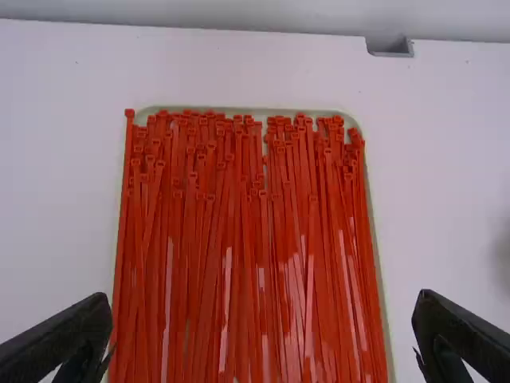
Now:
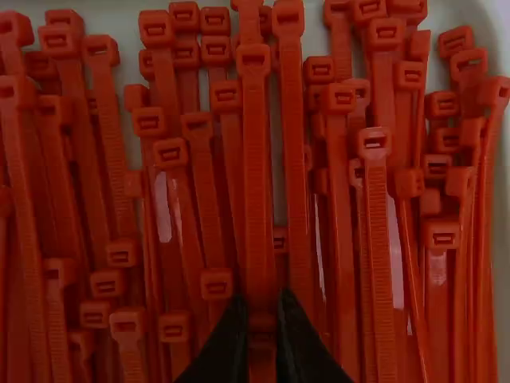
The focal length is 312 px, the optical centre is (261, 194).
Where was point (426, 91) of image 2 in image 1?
[344, 143]
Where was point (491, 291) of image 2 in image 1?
[364, 196]
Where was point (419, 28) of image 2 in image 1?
[342, 127]
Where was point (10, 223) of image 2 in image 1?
[233, 164]
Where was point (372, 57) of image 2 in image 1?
[329, 132]
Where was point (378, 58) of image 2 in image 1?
[331, 133]
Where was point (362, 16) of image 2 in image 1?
[326, 122]
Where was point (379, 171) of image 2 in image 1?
[331, 159]
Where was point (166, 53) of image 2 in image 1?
[275, 127]
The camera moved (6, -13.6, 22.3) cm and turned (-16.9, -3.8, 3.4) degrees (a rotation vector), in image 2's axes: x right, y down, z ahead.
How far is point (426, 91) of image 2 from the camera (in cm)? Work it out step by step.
Match in image 1: (344, 143)
Lens distortion: small
Corrected for the turn = (344, 143) rotated by (16.9, 3.8, -3.4) degrees = (370, 32)
Disparity in y = 32 - 91 = -59 px
Pixels from centre = 32 - 194 = -162 px
Depth = (focal length * move down - pixels from centre * move ahead) / disparity = (312 * (-13.6) - (-162) * 22.3) / (-59) = (-4243.2 - (-3612.6)) / (-59) = -630.6 / (-59) = 10.7 cm
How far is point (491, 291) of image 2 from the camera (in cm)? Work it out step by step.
Match in image 1: (364, 196)
Lens distortion: small
Corrected for the turn = (364, 196) rotated by (16.9, 3.8, -3.4) degrees = (390, 93)
Disparity in y = 93 - 291 = -198 px
Pixels from centre = 93 - 194 = -101 px
Depth = (focal length * move down - pixels from centre * move ahead) / disparity = (312 * (-13.6) - (-101) * 22.3) / (-198) = (-4243.2 - (-2252.3)) / (-198) = -1990.9 / (-198) = 10.1 cm
